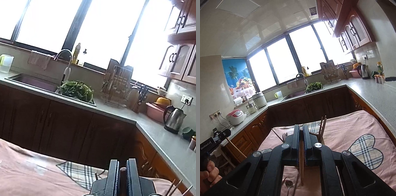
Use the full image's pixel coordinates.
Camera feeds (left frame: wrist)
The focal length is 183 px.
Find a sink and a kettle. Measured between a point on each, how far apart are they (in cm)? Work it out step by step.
Sink: pixel (35, 81), depth ~ 155.3 cm
Kettle: pixel (174, 119), depth ~ 160.7 cm
Gap across the image ~ 133.6 cm
Depth gap = 160.7 - 155.3 = 5.4 cm
Total distance = sqrt(gap across the image**2 + depth gap**2) = sqrt(133.6**2 + 5.4**2) = 133.7 cm
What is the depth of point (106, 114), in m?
1.429
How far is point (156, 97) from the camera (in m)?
2.054
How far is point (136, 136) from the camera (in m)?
1.425
